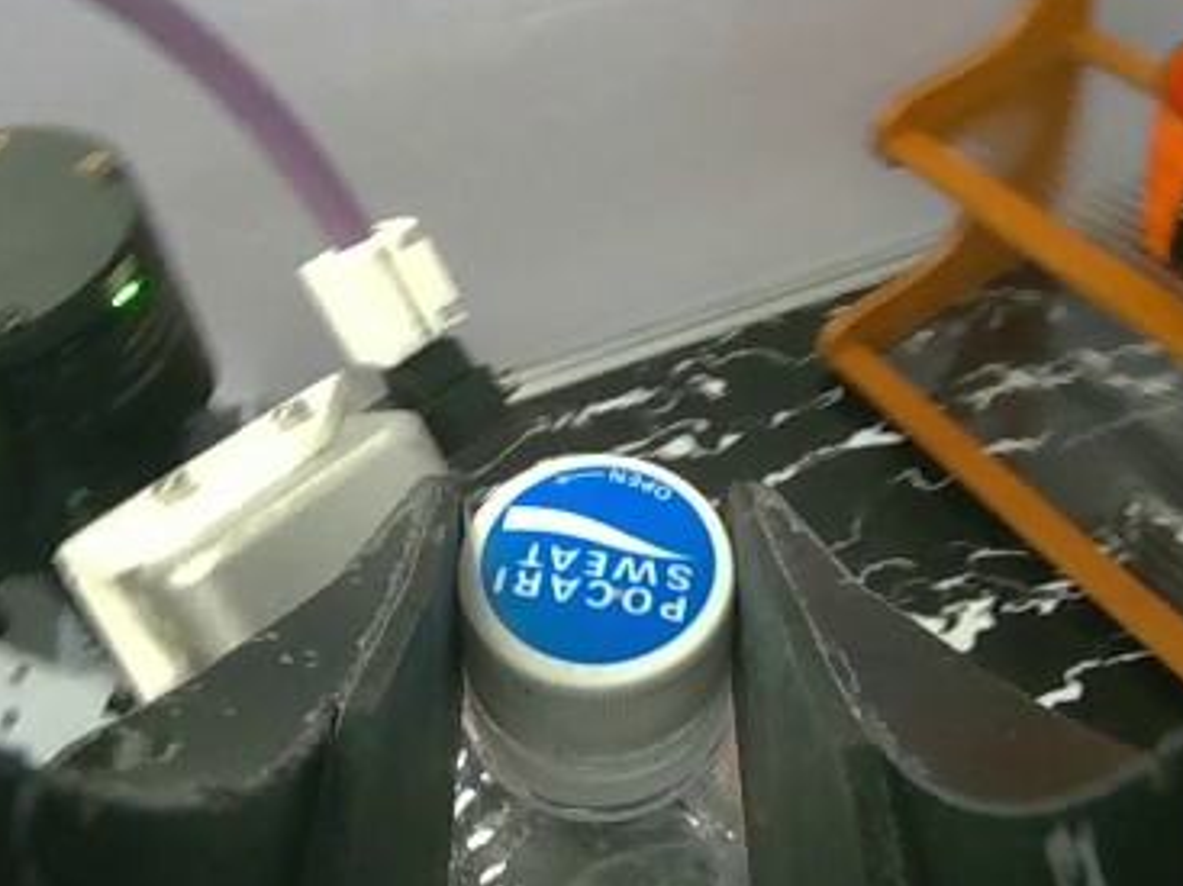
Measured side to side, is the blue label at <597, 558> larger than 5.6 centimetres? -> No
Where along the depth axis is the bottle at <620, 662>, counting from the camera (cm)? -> 11.9 centimetres
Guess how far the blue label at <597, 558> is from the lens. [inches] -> 5.0 inches
